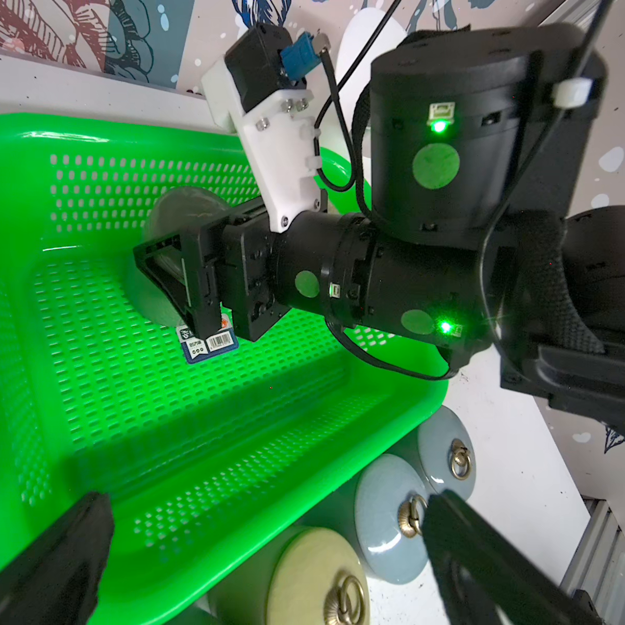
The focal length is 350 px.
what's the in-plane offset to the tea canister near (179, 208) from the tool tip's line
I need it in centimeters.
left 6.4 cm and up 3.3 cm
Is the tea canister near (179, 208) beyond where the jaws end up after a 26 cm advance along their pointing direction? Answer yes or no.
no
